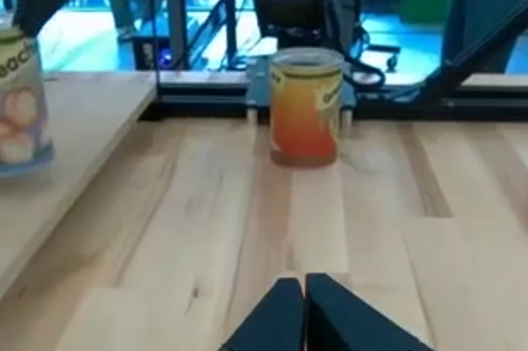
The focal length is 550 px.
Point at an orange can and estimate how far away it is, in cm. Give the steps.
Position in the image: (305, 69)
Endpoints: (300, 166), (307, 49)
Size in the image = √((307 − 300)² + (166 − 49)²) = 117 px
Physical size ≈ 10.9 cm
Depth = focal length × physical size / size in the image = 550 × 10.9 / 117 = 51.2 cm
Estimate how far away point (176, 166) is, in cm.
53.8
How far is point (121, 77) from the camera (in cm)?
64.6
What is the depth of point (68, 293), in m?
0.371
